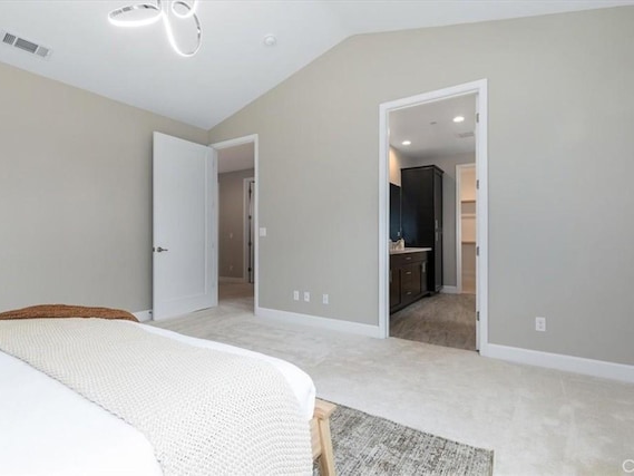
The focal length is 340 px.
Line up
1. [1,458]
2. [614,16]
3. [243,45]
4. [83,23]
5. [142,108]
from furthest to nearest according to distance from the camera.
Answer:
1. [142,108]
2. [243,45]
3. [83,23]
4. [614,16]
5. [1,458]

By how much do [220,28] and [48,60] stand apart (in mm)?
1569

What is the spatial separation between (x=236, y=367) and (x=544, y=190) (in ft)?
8.58

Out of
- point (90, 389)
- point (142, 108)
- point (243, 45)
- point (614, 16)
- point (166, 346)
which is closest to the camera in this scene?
point (90, 389)

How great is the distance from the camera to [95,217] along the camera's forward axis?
369cm

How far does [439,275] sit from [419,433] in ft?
15.5

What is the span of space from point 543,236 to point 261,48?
316cm

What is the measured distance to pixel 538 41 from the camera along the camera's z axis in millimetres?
2547

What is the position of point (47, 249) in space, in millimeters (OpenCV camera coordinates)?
(-2579, 107, 3331)

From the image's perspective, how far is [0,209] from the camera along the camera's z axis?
10.0 ft

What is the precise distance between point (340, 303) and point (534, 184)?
211 centimetres

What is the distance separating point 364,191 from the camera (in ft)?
11.3

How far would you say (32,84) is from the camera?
3.25m

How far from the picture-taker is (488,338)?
8.97 feet

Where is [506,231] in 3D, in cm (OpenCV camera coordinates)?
(155, -5, 268)

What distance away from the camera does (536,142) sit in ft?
8.36

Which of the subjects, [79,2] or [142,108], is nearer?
[79,2]

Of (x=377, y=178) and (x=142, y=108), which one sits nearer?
(x=377, y=178)

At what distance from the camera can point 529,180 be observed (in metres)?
2.58

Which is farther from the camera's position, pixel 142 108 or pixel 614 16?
pixel 142 108

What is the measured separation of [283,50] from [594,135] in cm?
293

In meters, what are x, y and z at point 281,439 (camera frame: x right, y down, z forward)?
(-0.10, 0.56, 0.94)

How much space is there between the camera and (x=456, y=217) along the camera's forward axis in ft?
20.5
